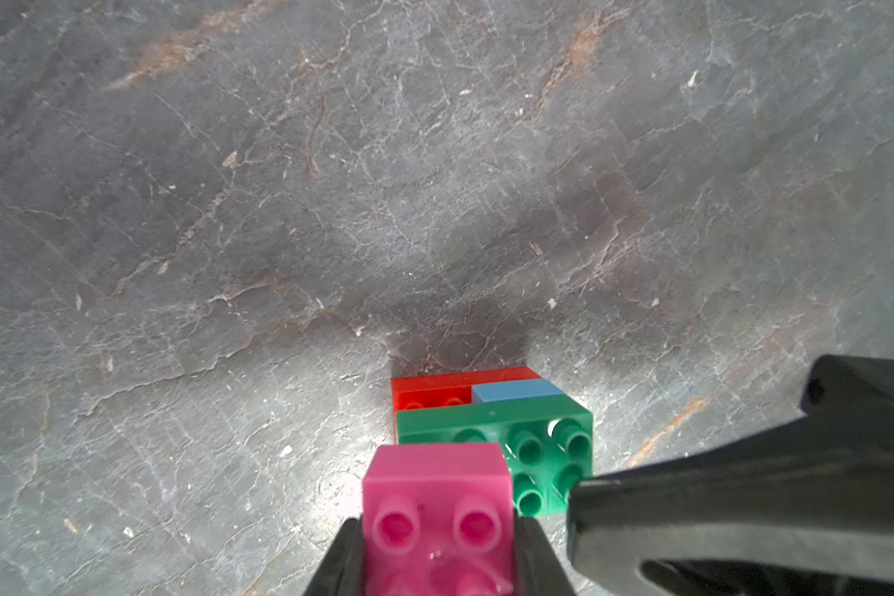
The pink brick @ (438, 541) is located 0.6 in from the end effector's fingertips.
